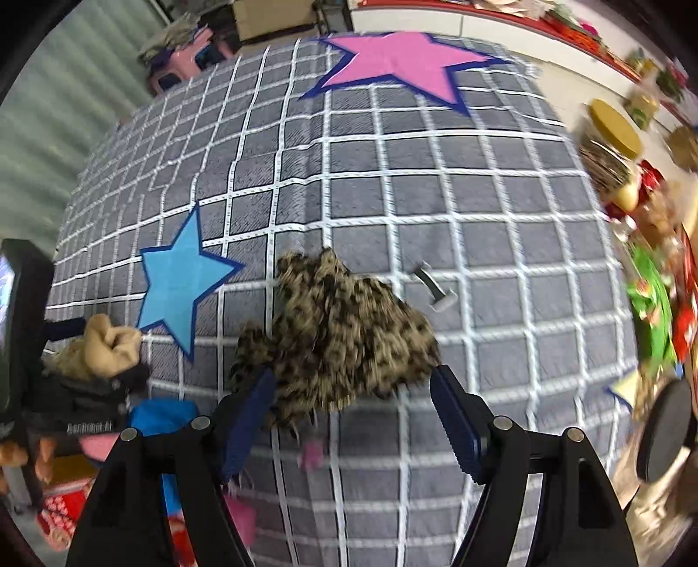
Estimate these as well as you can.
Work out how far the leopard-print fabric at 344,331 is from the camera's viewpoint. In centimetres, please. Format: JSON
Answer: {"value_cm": 12.1}
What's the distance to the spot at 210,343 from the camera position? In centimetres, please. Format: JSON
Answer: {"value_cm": 14.5}
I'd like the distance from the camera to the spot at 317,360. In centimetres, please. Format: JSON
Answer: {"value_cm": 12.1}
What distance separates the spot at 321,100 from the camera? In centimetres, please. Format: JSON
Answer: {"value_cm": 16.8}
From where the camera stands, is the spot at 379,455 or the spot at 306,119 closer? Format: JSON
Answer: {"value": "spot at 379,455"}
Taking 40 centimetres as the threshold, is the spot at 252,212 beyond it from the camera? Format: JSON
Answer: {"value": false}
